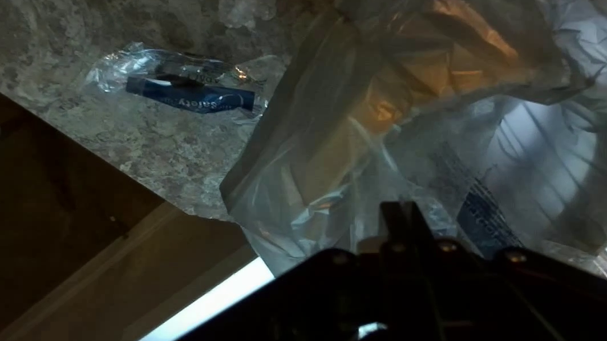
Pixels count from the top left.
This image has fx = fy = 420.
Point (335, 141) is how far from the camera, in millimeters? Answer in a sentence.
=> Point (335, 141) appears at a camera distance of 221 millimeters.
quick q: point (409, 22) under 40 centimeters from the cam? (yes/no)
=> yes
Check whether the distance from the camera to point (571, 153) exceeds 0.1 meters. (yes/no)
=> yes
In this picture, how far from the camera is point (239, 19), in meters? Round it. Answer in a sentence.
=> The distance between the lens and point (239, 19) is 0.36 meters.
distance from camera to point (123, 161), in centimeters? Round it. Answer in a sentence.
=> In camera coordinates, point (123, 161) has a depth of 52 centimeters.
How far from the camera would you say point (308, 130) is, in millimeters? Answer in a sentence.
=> Point (308, 130) is at a depth of 245 millimeters.
